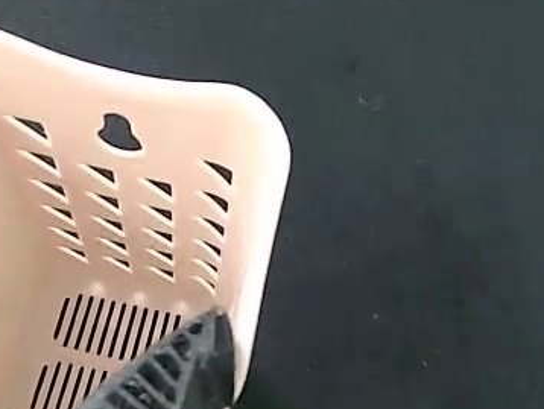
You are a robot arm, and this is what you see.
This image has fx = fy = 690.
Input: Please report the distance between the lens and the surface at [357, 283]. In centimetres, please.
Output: about 28.5 centimeters
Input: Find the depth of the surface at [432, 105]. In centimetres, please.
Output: about 31.9 centimeters
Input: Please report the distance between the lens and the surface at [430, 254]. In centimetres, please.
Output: about 29.1 centimeters
